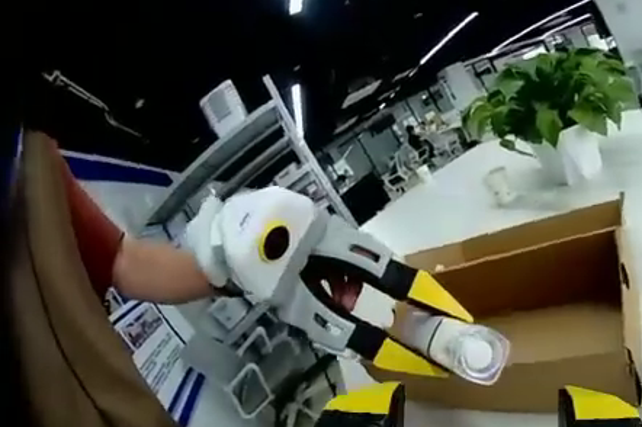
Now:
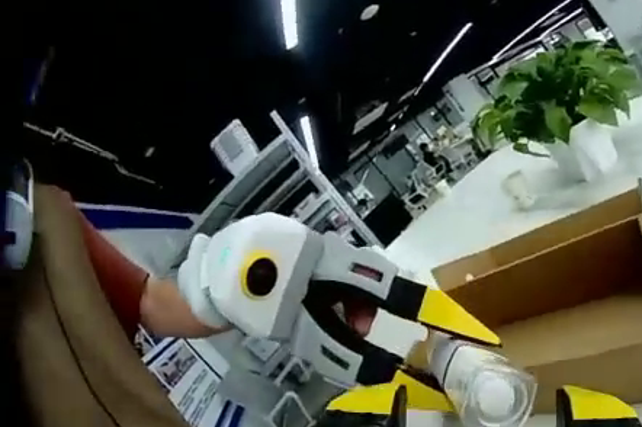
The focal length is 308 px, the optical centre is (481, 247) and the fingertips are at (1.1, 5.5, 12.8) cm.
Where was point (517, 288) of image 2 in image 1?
[485, 284]
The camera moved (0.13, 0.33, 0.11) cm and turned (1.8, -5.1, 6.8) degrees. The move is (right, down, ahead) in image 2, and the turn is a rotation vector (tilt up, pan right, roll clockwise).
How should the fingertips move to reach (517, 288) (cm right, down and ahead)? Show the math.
Match in image 1: (485, 284)
Lens distortion: small
With the camera's turn undone = (485, 284) rotated by (-1.8, 5.1, -6.8) degrees = (518, 292)
Disparity in y = 292 - 288 = 4 px, too small to triangulate
Estimated depth ≈ 38.7 cm
Right of the camera ≈ 4.7 cm
Down from the camera ≈ 5.2 cm
Offset = (right, down, depth) - fingertips = (4.7, 5.2, 38.7) - (1.1, 5.5, 12.8) = (3.6, -0.3, 25.9) cm
Is that point where the fingertips would close? no
